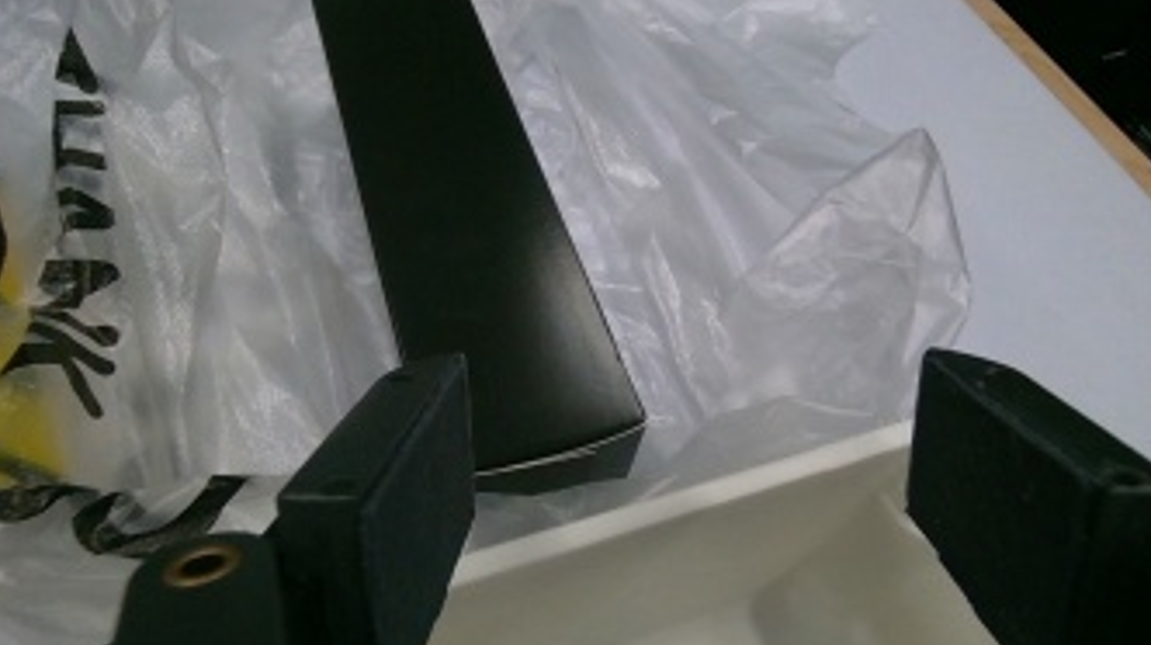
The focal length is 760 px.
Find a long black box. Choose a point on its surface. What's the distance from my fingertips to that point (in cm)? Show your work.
Where the fingertips would meet: pixel (689, 393), depth ~ 11.2 cm
Long black box: pixel (469, 230), depth ~ 18.9 cm
Forward = object depth - fingertip depth = 18.9 - 11.2 = 7.7 cm
Right of the fingertips ~ -4.9 cm
Down from the fingertips ~ -3.6 cm
Straight-line distance = sqrt(forward**2 + right**2 + down**2) = sqrt(7.7**2 + (-4.9)**2 + (-3.6)**2) = 9.8 cm
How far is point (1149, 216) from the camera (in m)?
0.346
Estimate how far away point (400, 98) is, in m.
0.210
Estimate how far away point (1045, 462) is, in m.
0.073
